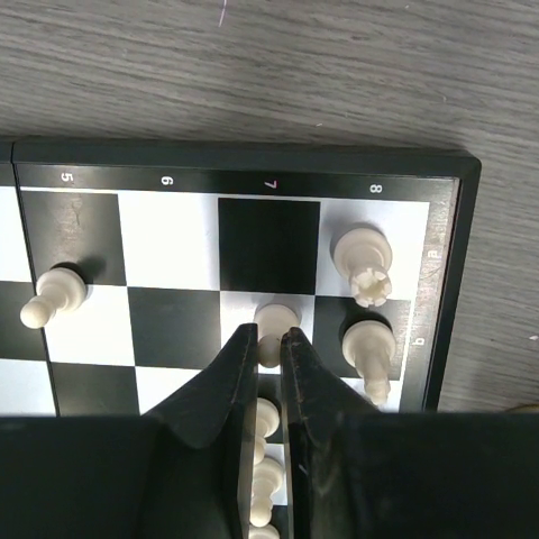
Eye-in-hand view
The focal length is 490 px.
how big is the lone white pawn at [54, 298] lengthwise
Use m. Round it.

0.02 metres

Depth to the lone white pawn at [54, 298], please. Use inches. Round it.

6 inches

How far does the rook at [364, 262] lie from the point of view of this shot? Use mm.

137 millimetres

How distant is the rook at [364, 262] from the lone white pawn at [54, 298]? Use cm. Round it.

10 centimetres

